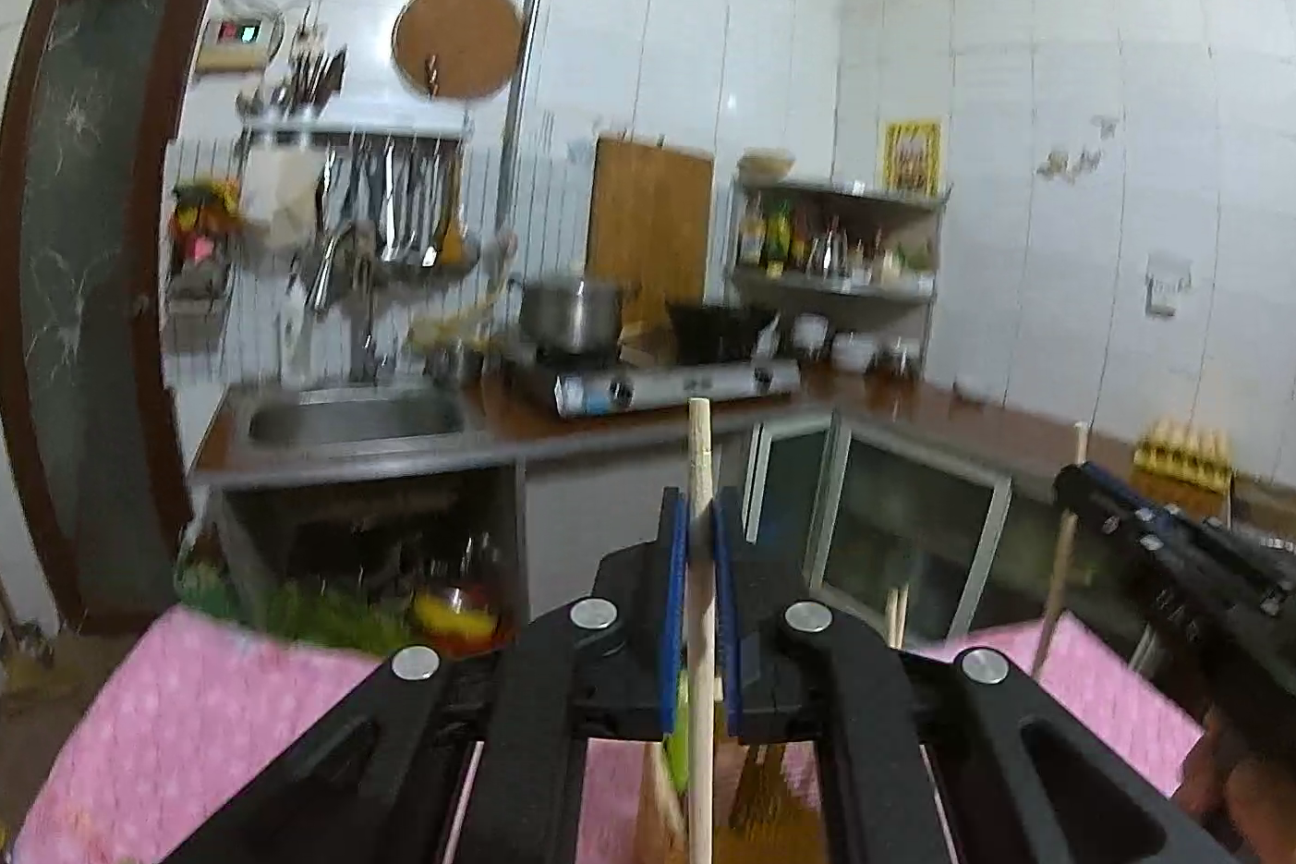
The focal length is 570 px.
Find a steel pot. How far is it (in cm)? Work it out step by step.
Position in the image: (572, 312)
Edge pixels: (519, 314), (621, 314)
Apparent size = 621 - 519 = 102 px
Actual size ≈ 23.6 cm
Distance = focal length × actual size / apparent size = 570 × 23.6 / 102 = 131.9 cm
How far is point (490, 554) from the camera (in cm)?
116.9
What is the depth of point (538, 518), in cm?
108.9
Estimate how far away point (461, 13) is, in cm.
120.2
